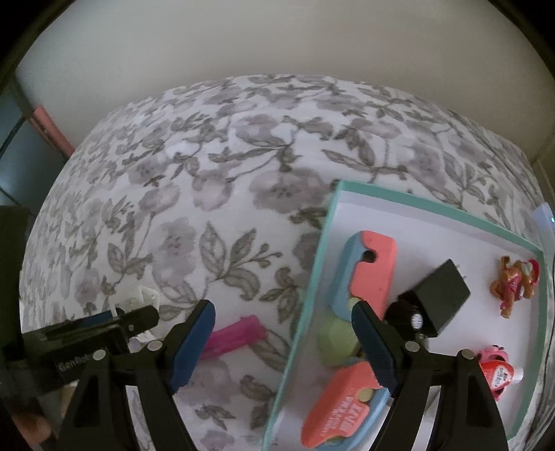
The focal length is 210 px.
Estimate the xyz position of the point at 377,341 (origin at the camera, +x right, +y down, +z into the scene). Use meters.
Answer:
(0.042, 0.042, 0.079)

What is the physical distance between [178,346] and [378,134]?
0.287 meters

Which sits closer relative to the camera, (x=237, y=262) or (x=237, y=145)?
(x=237, y=262)

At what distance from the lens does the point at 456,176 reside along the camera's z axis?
187mm

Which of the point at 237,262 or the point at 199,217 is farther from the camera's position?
the point at 199,217

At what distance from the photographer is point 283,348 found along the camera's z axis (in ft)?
0.498

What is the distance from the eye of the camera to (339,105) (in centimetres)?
25.6

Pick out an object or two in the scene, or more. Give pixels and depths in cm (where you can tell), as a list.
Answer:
- pink stick (236, 335): 15.2 cm
- red-pink toy (496, 371)
- teal-rimmed tray (307, 295)
- black block (441, 298): 11.8 cm

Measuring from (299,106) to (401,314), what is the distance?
28.9 centimetres

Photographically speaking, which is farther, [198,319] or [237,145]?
[237,145]

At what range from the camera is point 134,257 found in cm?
20.2

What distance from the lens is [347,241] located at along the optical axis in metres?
0.163

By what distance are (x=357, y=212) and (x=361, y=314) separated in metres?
0.110

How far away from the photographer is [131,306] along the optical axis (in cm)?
16.6

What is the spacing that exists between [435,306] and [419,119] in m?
0.280

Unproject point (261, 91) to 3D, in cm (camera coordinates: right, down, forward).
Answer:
(-3.5, -26.3, 29.8)

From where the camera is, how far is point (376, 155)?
206mm

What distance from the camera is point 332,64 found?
300mm
